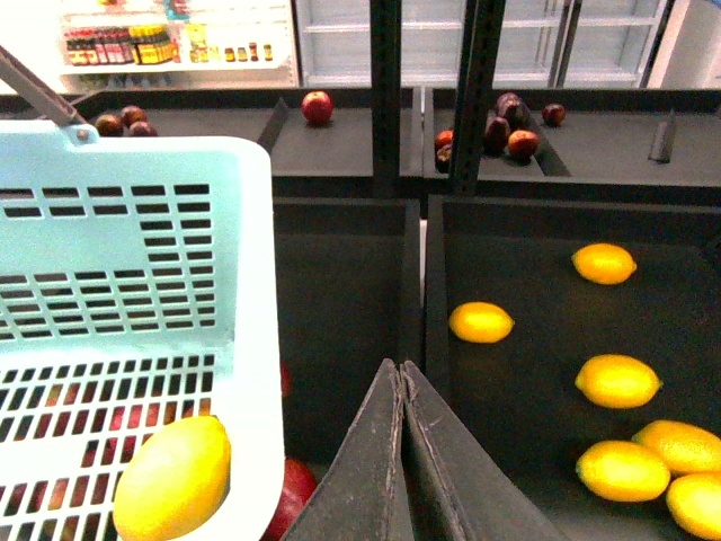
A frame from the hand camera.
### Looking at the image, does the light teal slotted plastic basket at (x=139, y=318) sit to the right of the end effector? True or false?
false

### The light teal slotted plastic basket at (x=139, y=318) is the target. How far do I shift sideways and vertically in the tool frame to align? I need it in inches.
left 8.2 / down 6.4

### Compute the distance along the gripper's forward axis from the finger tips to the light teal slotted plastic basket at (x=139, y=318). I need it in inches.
9.8

